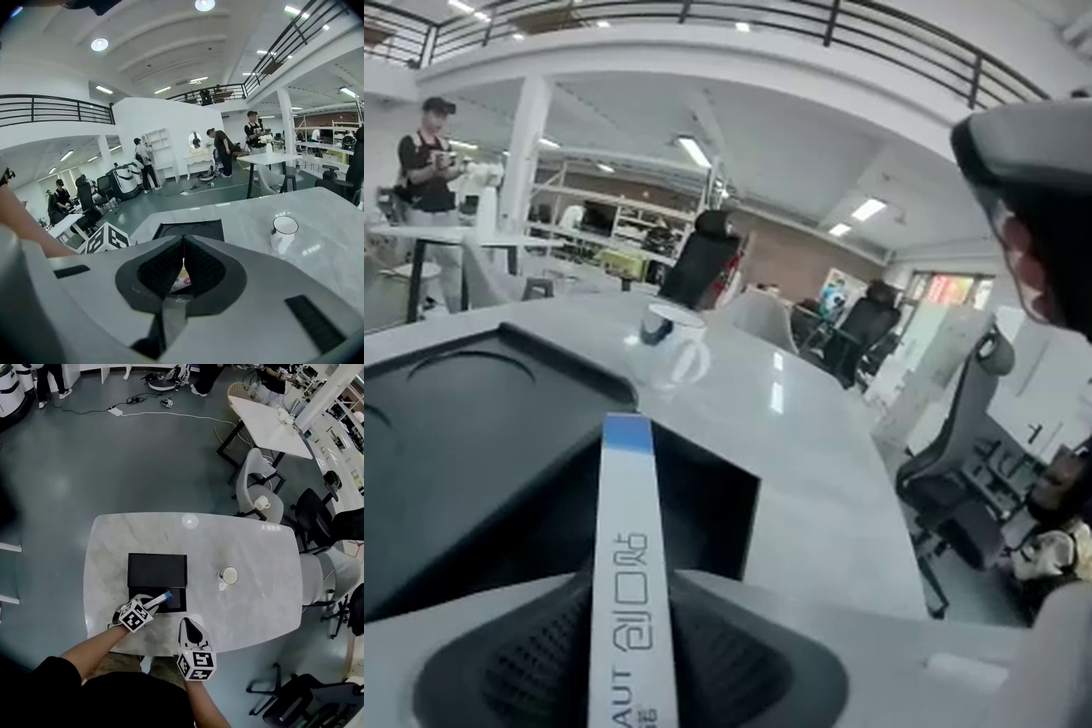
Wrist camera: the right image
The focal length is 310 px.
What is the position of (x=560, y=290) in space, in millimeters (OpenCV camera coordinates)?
(-2013, -995, 3521)

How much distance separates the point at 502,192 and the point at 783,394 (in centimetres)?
384.2

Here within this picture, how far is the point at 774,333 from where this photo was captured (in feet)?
5.512

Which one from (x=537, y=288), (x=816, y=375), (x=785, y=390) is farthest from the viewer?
(x=537, y=288)

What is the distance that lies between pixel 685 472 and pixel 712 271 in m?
1.610

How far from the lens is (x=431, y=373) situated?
0.150 m

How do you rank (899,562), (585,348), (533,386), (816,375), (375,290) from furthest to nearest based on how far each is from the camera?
(375,290)
(816,375)
(585,348)
(899,562)
(533,386)

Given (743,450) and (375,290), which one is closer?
(743,450)

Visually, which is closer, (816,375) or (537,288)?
(816,375)

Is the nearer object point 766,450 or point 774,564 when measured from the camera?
point 774,564

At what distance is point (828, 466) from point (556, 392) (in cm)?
37.4

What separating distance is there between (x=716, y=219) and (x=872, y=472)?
63.68 inches

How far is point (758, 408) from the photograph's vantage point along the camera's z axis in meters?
0.503

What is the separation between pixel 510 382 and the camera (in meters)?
0.181

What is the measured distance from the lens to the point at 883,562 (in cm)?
29.9

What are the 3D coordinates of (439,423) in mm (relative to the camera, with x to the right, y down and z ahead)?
(-153, 28, 119)

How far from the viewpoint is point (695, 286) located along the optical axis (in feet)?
5.749

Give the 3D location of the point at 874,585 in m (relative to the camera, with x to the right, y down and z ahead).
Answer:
(0.156, 0.202, 0.263)

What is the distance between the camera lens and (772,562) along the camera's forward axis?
0.236m

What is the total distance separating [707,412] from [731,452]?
7.8cm

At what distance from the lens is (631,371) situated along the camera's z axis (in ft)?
1.415

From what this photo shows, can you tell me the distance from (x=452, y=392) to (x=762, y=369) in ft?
2.012

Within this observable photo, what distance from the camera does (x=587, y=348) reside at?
17.47 inches
